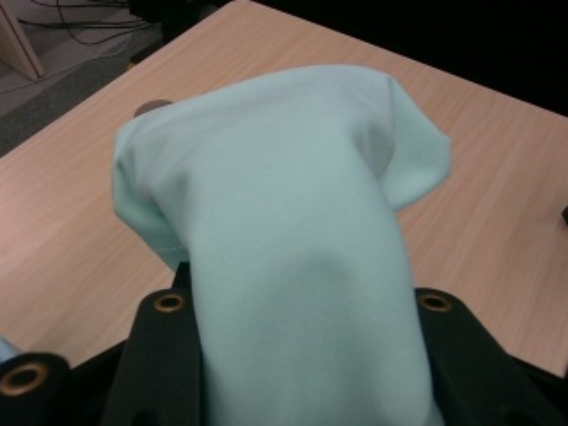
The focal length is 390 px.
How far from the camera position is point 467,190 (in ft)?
1.203

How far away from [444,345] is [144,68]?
472mm

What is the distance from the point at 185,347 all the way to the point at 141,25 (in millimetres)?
1950

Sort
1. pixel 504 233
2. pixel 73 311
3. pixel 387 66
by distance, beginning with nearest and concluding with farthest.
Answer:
pixel 73 311, pixel 504 233, pixel 387 66

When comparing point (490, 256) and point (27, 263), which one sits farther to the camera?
point (490, 256)

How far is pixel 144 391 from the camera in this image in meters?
0.056

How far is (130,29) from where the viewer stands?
1675mm

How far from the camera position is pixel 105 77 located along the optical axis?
148.5 centimetres

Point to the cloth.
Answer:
[288, 240]

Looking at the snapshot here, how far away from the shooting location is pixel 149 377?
0.059 meters

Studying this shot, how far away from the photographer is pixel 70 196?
339mm

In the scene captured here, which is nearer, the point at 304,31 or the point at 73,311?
the point at 73,311

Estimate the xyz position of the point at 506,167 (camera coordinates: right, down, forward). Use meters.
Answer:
(0.210, -0.043, 0.386)

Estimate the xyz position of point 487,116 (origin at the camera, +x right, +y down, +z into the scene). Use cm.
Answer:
(21.2, -10.2, 42.5)

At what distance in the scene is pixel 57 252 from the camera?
306 mm

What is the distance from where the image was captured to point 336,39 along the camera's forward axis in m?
0.494

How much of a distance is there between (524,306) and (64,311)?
34.9 cm

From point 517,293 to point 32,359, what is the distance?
13.21 inches
